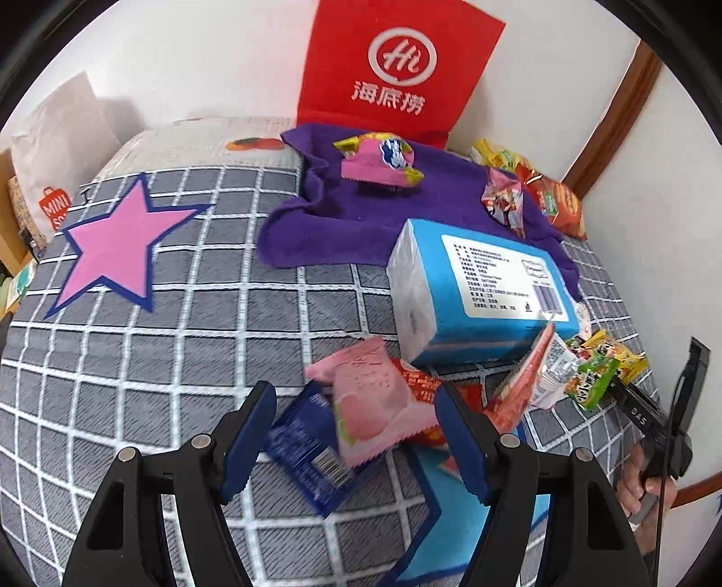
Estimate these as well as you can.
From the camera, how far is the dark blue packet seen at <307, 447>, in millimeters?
Roughly 129 mm.
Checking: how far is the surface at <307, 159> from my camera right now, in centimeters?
Looks like 23.6 cm.
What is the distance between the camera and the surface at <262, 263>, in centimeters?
I'd estimate 20.0 cm.
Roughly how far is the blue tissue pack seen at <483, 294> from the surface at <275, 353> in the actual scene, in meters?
approx 0.135 m
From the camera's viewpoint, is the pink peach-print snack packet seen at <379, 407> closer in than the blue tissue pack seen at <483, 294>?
Yes
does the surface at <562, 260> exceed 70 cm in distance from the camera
No
